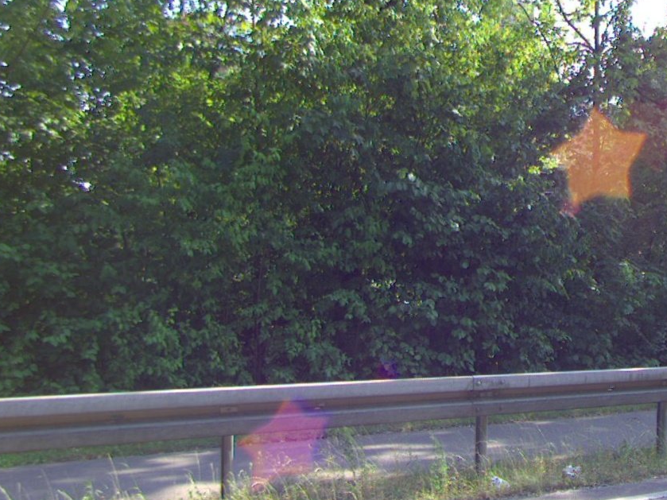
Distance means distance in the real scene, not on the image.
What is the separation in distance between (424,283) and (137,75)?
17.1ft

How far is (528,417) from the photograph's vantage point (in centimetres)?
876

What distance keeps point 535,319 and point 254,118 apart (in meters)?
5.05

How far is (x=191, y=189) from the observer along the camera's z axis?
851 centimetres

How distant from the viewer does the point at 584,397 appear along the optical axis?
6.35 meters

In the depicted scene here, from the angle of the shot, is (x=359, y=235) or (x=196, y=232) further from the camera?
(x=359, y=235)

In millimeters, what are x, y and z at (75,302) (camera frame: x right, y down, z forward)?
(-2683, 543, 8962)

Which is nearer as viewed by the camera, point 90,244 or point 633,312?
point 90,244

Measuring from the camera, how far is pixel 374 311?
9.37 meters

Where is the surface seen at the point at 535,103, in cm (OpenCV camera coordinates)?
(260, -183, 992)

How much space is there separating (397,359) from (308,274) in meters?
1.52

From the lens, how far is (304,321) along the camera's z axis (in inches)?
360

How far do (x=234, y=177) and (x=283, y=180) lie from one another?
0.60 m

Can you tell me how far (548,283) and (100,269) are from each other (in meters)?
5.87

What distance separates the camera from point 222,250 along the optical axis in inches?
355

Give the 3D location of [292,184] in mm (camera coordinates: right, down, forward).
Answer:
(-437, -721, 9317)

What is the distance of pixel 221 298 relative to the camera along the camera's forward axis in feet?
29.2

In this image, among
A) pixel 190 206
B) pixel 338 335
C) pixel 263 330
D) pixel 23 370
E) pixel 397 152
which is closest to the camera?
pixel 23 370

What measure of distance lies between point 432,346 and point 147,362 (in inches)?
131

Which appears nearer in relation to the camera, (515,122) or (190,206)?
(190,206)

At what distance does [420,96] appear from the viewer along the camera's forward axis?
9.35m

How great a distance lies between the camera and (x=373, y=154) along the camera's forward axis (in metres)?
9.63

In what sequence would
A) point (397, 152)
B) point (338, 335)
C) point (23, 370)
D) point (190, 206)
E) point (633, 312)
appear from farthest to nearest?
1. point (633, 312)
2. point (397, 152)
3. point (338, 335)
4. point (190, 206)
5. point (23, 370)
